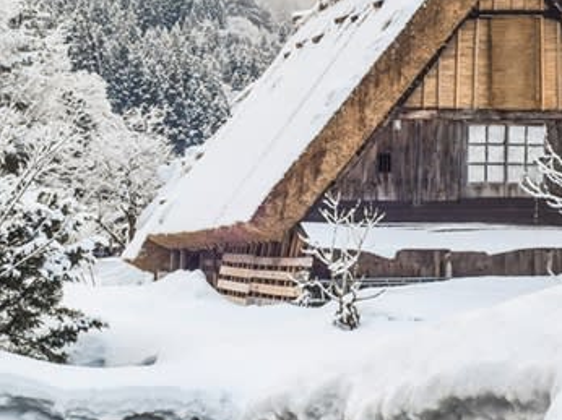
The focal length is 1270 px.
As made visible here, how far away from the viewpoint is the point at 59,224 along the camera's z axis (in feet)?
61.5

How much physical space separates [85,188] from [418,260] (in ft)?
111

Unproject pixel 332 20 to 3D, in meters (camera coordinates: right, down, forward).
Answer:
(1.17, -4.34, 29.03)

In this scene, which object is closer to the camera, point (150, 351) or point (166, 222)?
point (150, 351)

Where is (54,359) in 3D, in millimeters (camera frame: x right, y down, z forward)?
(-3430, 2262, 19124)

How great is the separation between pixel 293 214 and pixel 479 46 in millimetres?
5130

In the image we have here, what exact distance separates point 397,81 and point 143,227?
11.4m

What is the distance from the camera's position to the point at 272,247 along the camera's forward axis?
24316mm

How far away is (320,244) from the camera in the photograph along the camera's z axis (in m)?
20.7

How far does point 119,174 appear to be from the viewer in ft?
194

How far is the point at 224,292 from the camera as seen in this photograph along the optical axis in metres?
26.7

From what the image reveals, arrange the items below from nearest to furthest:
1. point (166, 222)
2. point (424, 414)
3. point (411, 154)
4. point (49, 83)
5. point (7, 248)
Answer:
point (424, 414) < point (7, 248) < point (411, 154) < point (166, 222) < point (49, 83)

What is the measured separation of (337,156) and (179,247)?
9241 mm

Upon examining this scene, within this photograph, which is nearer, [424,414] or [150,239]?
[424,414]

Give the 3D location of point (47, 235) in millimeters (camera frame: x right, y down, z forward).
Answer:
(-3439, 383, 18620)

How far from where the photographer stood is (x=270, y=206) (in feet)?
66.2

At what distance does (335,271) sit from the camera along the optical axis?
19.0 m

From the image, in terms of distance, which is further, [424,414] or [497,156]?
[497,156]

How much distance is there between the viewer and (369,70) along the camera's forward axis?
20769mm

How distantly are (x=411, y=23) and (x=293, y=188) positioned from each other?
3464 millimetres

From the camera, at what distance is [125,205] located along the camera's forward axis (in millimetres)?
60603

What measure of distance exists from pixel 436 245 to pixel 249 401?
8020 mm

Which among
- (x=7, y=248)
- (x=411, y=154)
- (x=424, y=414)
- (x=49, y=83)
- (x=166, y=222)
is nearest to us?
(x=424, y=414)
